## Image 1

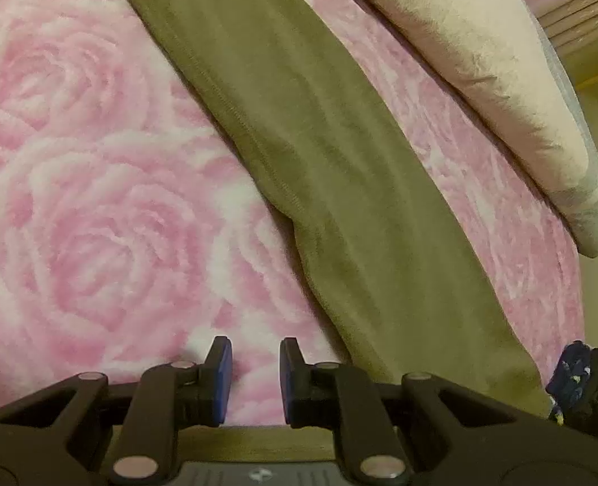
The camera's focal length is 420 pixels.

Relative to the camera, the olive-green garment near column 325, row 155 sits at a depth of 27.3 cm.
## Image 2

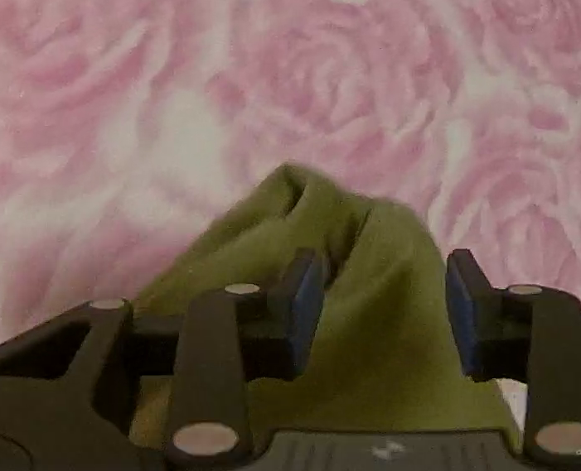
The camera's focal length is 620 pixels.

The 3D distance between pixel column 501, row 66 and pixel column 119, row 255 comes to 20.9 cm.
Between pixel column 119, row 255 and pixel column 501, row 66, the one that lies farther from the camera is pixel column 501, row 66.
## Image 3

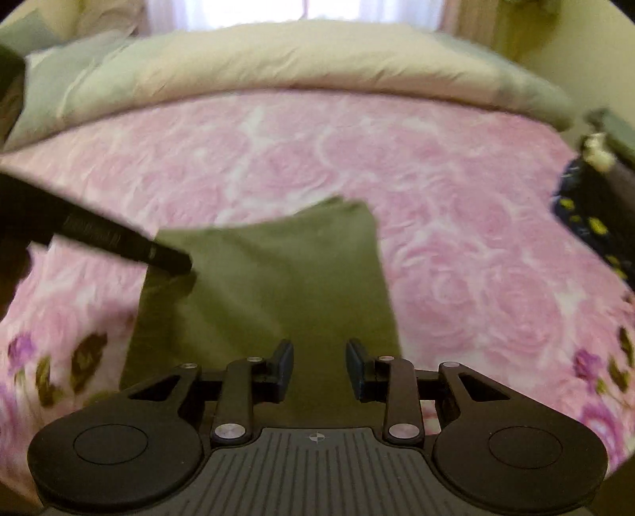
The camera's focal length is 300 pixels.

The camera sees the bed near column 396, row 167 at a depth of 36.8 cm.
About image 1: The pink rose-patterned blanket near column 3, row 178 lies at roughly 13.8 cm from the camera.
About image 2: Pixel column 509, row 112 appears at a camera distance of 29.6 cm.
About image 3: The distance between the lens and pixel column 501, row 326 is 22.9 cm.
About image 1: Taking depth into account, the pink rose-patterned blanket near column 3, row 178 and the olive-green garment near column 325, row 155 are 19.4 cm apart.
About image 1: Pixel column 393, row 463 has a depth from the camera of 6.2 cm.
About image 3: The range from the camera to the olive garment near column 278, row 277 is 20.6 cm.
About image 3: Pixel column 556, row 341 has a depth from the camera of 21.8 cm.
